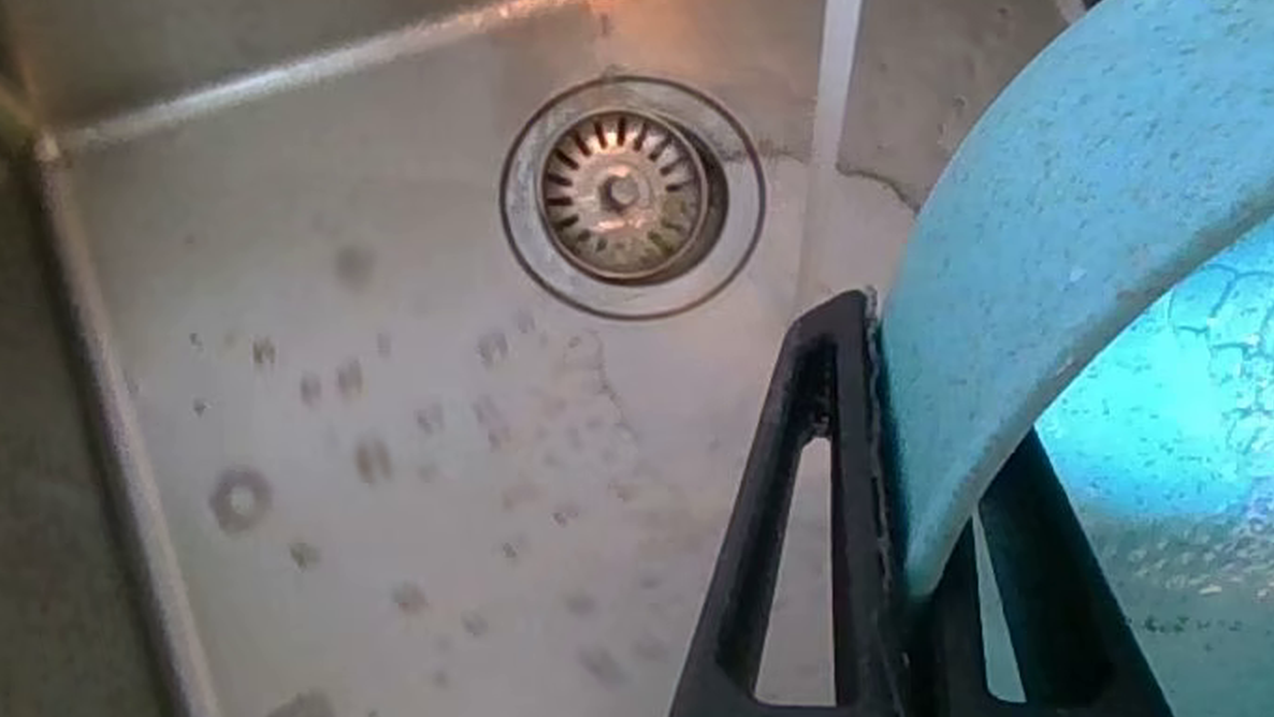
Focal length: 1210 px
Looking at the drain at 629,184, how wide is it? 4.5 in
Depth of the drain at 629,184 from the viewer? 21.3 in
